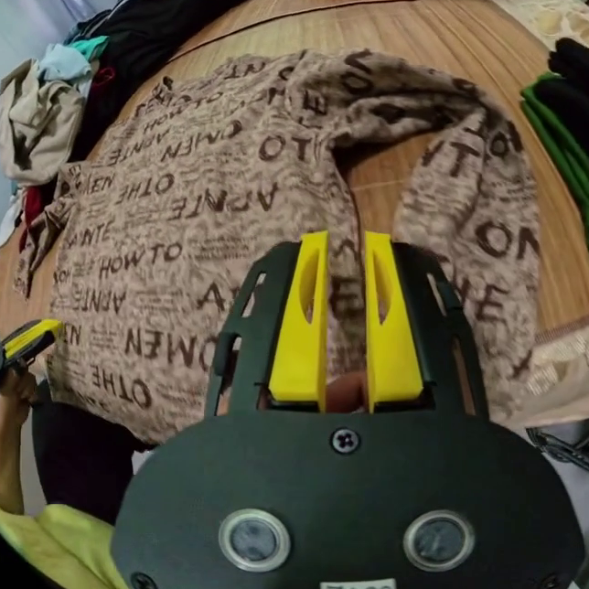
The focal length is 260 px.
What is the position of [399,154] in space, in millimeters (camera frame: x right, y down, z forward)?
(103, -141, 217)

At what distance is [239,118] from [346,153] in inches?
6.73

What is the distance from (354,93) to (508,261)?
9.05 inches

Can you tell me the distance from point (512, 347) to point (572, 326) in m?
0.074

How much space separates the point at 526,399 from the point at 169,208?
436 mm

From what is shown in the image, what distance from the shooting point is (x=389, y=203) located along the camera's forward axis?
0.212m

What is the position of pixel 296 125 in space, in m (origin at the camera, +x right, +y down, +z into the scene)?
(-0.004, -0.192, 0.254)

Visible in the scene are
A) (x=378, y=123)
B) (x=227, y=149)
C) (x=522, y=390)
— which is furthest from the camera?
(x=227, y=149)

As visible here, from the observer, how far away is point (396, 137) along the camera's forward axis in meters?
0.213

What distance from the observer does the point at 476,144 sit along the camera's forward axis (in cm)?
15.1

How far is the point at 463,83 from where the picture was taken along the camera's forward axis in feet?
0.448

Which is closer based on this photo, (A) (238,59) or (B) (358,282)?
(B) (358,282)

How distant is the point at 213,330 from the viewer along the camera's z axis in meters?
0.242

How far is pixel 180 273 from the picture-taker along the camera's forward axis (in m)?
0.272

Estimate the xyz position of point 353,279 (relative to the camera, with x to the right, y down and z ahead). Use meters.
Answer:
(0.045, -0.011, 0.190)

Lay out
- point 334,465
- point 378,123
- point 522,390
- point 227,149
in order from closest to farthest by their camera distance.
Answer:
point 334,465
point 522,390
point 378,123
point 227,149

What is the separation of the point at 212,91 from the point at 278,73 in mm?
137

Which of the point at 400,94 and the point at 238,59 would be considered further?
the point at 238,59

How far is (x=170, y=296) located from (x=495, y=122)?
0.370 metres

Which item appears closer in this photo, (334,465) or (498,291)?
(334,465)

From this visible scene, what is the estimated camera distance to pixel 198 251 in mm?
269

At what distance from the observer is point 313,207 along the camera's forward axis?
226mm

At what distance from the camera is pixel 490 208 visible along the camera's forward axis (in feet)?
0.566
